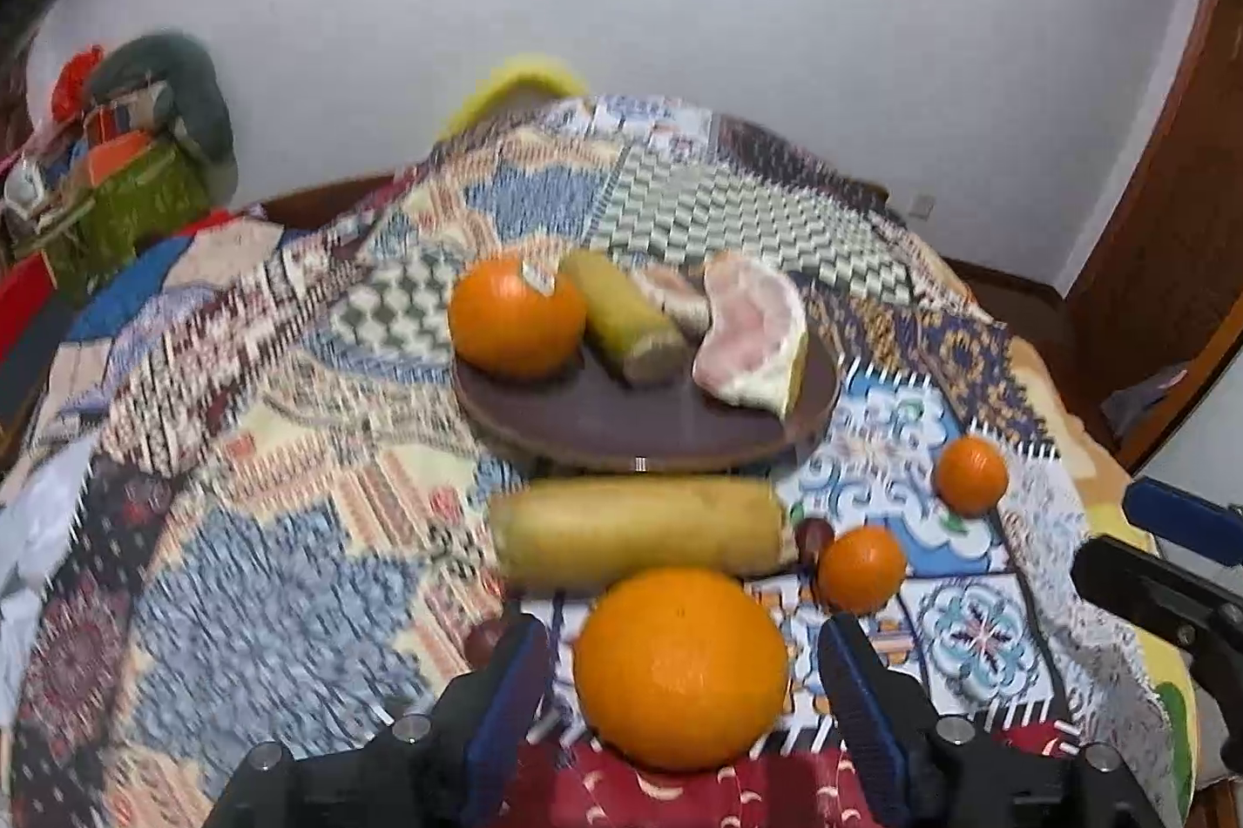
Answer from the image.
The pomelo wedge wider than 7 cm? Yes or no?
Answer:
No.
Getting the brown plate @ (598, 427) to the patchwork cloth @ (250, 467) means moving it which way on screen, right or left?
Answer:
Left.
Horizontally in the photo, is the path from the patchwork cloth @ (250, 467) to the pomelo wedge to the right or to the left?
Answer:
Right.
